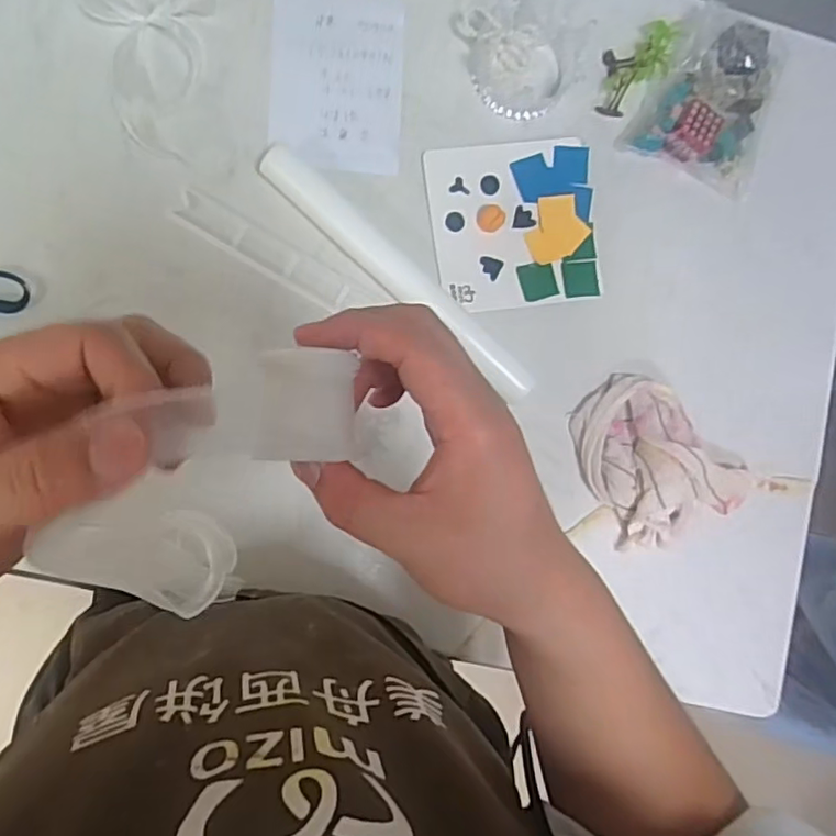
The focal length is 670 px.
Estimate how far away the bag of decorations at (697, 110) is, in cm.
67.6
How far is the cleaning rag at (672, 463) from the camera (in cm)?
64.9
